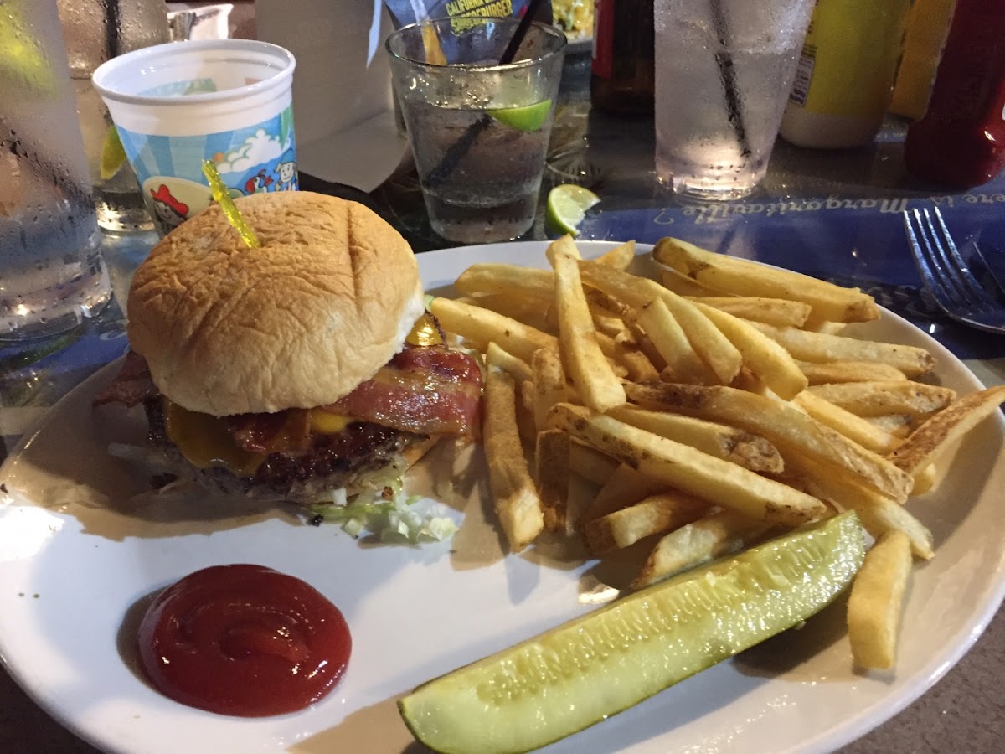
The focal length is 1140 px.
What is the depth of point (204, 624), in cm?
34.9
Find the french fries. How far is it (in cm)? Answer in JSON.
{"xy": [703, 413], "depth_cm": 38.6}
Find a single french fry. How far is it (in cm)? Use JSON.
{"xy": [777, 429], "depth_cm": 37.4}
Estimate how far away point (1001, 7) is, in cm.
55.3
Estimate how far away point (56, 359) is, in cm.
48.7
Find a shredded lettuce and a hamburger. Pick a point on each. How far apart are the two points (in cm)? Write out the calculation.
Shredded lettuce: pixel (388, 516), depth: about 40.3 cm
Hamburger: pixel (290, 353), depth: about 38.1 cm
Offset across the image: about 6.4 cm
Depth offset = 40.3 - 38.1 = 2.2 cm
Straight-line distance = sqrt(offset across the image^2 + depth offset^2) = sqrt(6.4^2 + 2.2^2) = 6.8 cm
